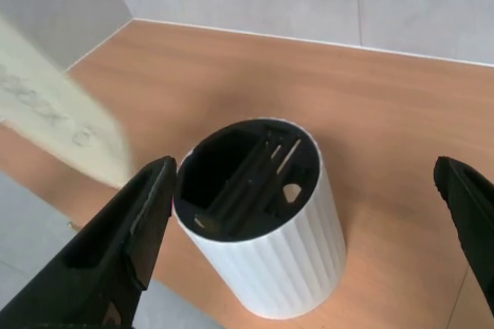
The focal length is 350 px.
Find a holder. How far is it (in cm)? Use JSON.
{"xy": [273, 270], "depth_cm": 33.0}
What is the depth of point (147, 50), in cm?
101.2
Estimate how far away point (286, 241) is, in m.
0.306
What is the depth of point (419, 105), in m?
0.629
